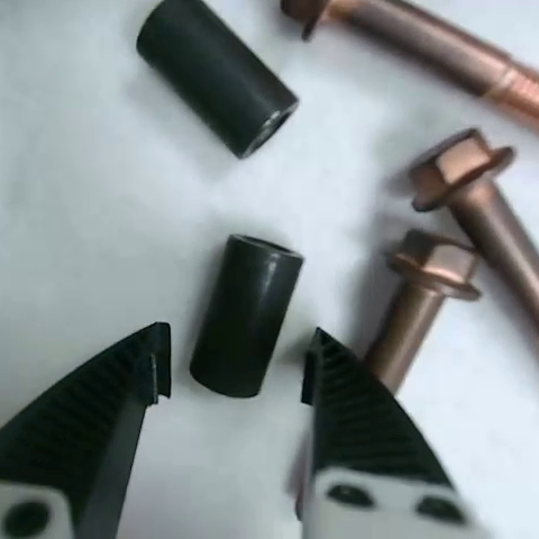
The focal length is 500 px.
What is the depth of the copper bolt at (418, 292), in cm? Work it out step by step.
Real size ≈ 3.1 cm
Endpoints: (369, 349), (461, 244)
Apparent size = √((461 − 369)² + (349 − 244)²) = 140 px
Depth = focal length × real size ÷ apparent size = 500 × 3.1 ÷ 140 = 11.1 cm
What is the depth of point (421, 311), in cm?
11.4
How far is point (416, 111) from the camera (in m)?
0.111
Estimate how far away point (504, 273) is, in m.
0.111
